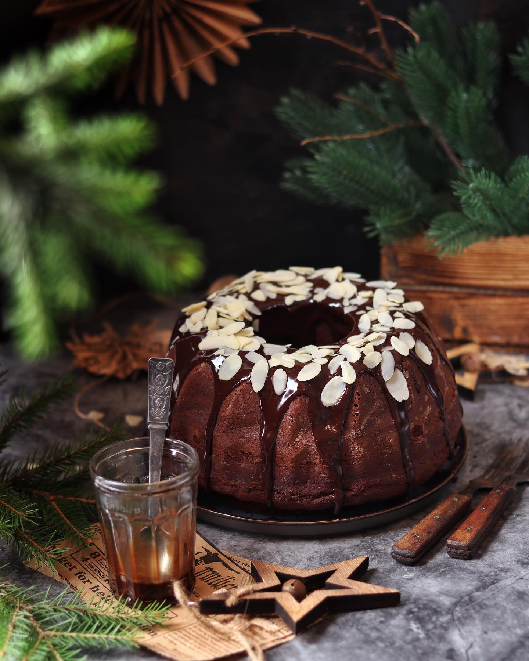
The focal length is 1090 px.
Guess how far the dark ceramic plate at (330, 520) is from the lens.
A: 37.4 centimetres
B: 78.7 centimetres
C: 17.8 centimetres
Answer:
B: 78.7 centimetres
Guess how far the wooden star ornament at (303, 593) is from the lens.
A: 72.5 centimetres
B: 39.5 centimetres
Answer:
A: 72.5 centimetres
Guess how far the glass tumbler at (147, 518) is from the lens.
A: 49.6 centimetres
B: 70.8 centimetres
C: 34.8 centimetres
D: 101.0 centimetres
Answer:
B: 70.8 centimetres
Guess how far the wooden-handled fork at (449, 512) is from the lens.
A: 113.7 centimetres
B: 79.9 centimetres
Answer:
B: 79.9 centimetres
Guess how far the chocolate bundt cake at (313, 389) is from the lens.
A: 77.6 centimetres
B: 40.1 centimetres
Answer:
A: 77.6 centimetres
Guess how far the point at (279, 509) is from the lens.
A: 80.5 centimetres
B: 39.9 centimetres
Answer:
A: 80.5 centimetres
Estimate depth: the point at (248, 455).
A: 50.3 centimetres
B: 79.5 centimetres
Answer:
B: 79.5 centimetres
